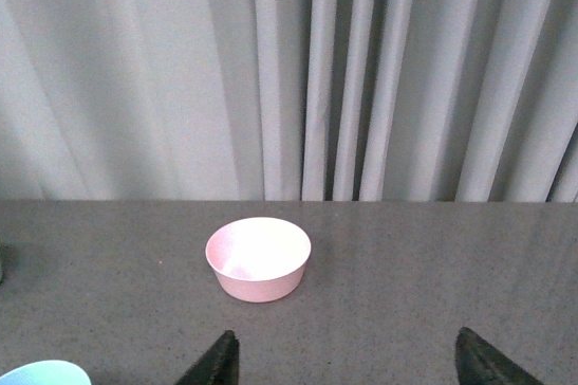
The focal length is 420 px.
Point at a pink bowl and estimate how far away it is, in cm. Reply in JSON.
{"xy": [258, 256], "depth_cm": 53.8}
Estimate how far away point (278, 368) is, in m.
0.399
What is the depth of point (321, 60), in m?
0.520
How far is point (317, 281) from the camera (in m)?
0.504
